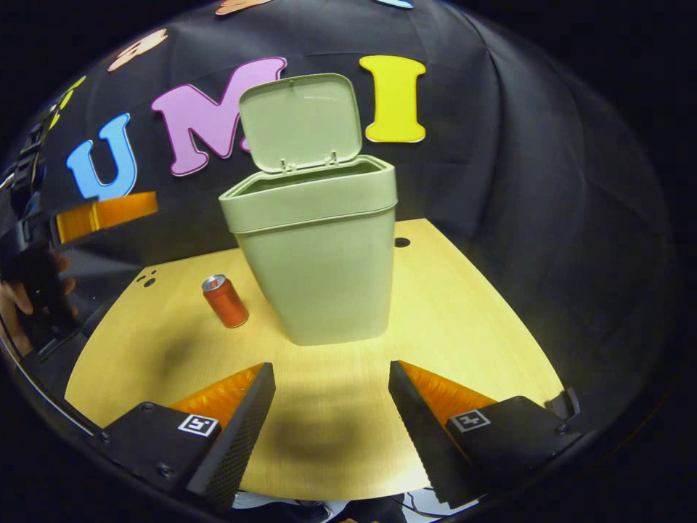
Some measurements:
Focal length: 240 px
### i need the depth for the spot at (x=187, y=277)
about 61.2 centimetres

### Give me the difference in range between the spot at (x=437, y=330) and the spot at (x=312, y=250), the first being farther.
about 10.3 centimetres

### Please report the distance between the lens and the spot at (x=168, y=316).
about 45.9 centimetres

### Please determine whether the spot at (x=314, y=363) is closer to the camera than the spot at (x=167, y=173).
yes

### For this image, determine the depth of the spot at (x=284, y=315).
about 32.4 centimetres

